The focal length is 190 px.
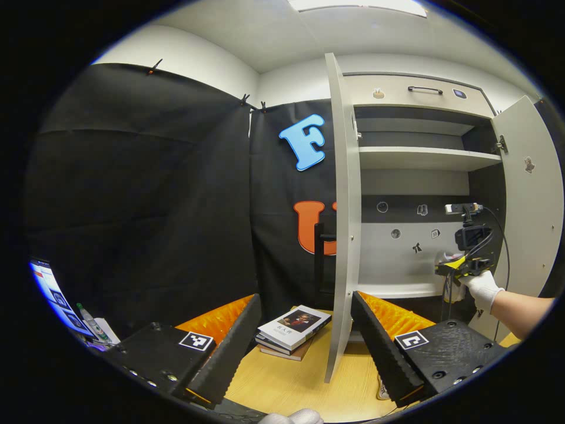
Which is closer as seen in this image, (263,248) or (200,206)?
(200,206)

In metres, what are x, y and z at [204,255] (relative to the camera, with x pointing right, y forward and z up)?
(-0.353, 0.771, -0.214)

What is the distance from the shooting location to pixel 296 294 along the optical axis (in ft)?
3.14

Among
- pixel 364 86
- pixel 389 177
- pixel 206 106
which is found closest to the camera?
pixel 364 86

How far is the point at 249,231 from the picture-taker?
0.98 metres

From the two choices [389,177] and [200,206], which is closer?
[389,177]

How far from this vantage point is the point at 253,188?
1.00 meters

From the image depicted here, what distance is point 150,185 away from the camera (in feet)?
1.95

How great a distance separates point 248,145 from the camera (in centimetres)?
97.6

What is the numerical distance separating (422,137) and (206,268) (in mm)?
1075

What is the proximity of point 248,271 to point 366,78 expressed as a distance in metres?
1.08

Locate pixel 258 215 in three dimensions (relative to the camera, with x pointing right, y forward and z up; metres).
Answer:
(-0.132, 1.002, -0.023)

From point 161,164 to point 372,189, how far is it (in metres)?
0.81

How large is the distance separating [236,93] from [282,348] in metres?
1.70

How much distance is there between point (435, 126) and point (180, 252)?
1094 mm

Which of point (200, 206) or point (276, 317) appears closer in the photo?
point (200, 206)

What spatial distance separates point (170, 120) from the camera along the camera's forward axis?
610 millimetres

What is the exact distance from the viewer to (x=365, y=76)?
1.247 feet

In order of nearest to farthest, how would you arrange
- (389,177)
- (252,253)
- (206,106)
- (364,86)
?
(364,86), (389,177), (206,106), (252,253)

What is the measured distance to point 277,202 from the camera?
0.96 m

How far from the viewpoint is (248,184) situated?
98.3 centimetres

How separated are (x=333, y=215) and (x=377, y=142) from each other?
0.44m

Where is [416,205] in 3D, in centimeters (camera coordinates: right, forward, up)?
(46.2, 53.0, 2.6)
